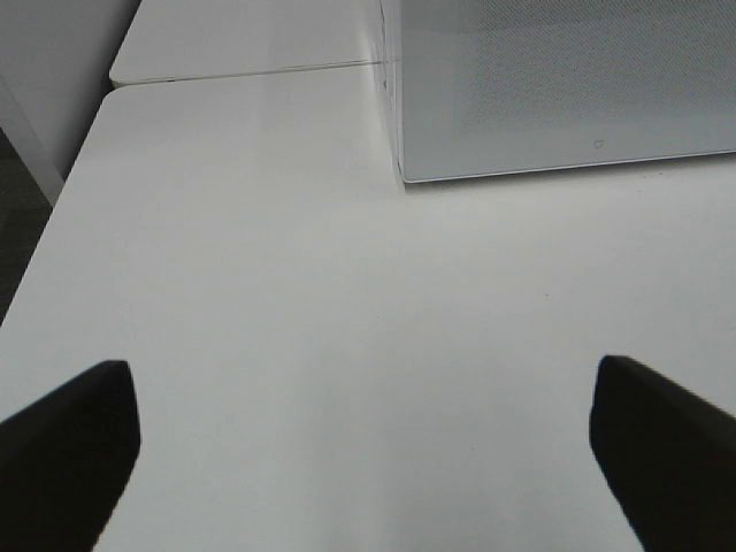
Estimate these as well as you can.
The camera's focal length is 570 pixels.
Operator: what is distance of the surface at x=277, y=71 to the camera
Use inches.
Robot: 26.7 in from the camera.
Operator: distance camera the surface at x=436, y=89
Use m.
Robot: 0.430 m.
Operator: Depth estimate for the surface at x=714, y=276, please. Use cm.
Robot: Depth: 43.4 cm.
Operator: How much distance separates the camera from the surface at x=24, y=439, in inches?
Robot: Around 3.4 in.
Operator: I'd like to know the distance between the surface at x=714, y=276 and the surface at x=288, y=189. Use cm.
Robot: 36.5 cm
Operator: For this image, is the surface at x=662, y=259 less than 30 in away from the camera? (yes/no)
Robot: yes
